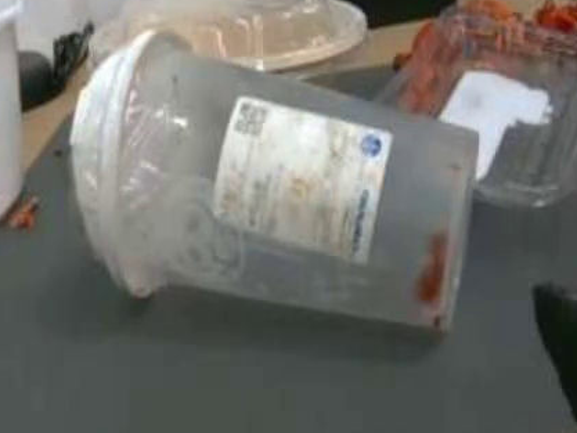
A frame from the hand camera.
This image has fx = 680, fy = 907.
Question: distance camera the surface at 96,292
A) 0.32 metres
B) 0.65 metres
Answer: A

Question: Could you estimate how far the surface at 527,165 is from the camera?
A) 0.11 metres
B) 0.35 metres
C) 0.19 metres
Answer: B

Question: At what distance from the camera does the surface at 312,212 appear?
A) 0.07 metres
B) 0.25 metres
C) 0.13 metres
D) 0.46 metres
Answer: B

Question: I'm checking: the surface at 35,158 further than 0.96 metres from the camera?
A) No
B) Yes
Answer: A

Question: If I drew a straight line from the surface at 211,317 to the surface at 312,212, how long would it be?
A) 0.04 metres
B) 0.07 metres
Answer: B

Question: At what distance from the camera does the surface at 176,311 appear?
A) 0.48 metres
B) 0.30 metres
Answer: B

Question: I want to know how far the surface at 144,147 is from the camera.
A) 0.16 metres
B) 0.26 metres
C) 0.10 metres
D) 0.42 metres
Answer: B

